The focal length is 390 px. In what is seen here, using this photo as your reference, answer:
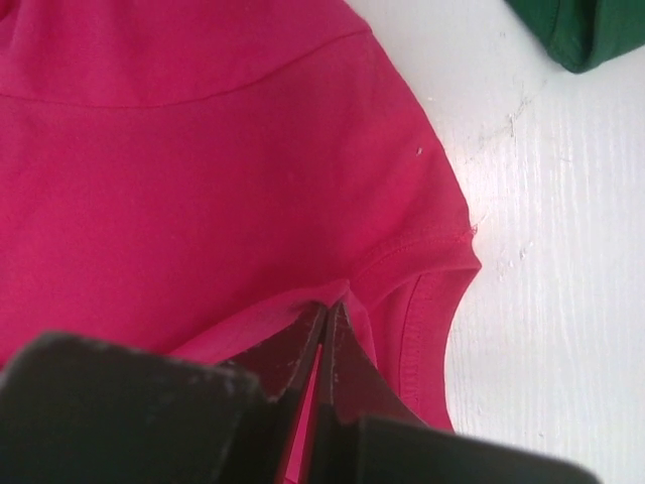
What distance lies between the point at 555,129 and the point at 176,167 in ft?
0.742

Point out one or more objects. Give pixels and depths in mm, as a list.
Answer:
- sleeve hem [428,301]: 245 mm

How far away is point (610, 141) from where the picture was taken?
236mm

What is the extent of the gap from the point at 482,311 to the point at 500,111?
0.125 meters

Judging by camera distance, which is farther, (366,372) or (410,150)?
(410,150)

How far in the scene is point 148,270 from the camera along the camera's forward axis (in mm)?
243

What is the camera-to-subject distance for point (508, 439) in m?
0.282

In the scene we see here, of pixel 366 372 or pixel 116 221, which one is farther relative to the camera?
pixel 116 221

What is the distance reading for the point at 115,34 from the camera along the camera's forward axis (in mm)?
207

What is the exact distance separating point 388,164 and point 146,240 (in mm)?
156

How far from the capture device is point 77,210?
236 millimetres

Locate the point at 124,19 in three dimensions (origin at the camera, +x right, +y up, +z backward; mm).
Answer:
(-111, 115, -207)

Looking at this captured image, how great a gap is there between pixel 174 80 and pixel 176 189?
0.061 meters

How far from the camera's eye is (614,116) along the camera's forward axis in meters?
0.232

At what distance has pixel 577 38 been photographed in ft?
0.700

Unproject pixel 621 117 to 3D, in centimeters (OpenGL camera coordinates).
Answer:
(17.1, 7.0, -23.3)

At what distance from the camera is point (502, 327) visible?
26.1 centimetres
